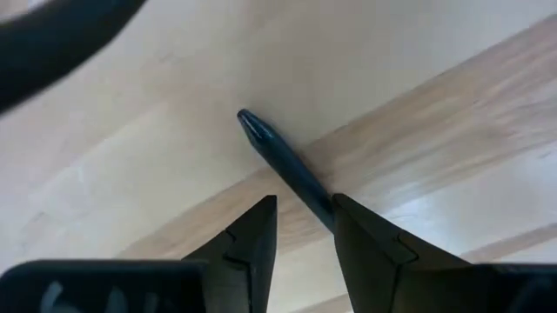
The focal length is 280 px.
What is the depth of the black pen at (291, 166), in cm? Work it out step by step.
True span ≈ 1.1 cm
Edge pixels: (280, 177), (301, 158)
Span in pixels = √((301 − 280)² + (177 − 158)²) = 28 px
Depth = focal length × true span ÷ span in pixels = 280 × 1.1 ÷ 28 = 11.0 cm
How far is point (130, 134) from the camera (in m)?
0.107
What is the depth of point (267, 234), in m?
0.078
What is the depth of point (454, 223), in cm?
12.4
